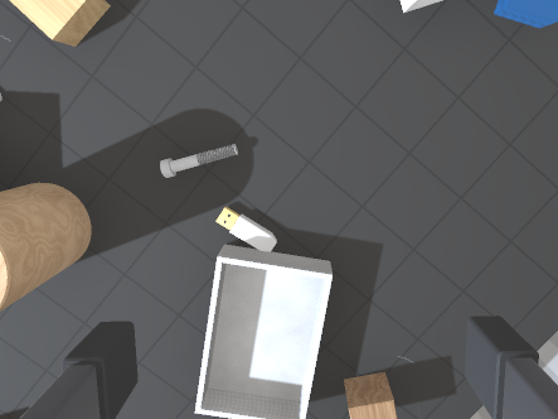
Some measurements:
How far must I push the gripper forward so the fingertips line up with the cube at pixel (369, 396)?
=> 15.6 cm
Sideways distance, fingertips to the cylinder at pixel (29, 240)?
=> left: 15.0 cm
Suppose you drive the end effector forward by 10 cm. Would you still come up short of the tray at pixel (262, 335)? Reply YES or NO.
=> YES
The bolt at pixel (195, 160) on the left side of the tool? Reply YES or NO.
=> YES
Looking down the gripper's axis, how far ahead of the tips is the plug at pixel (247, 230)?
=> 17.1 cm
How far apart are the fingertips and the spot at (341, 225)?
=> 18.1 cm
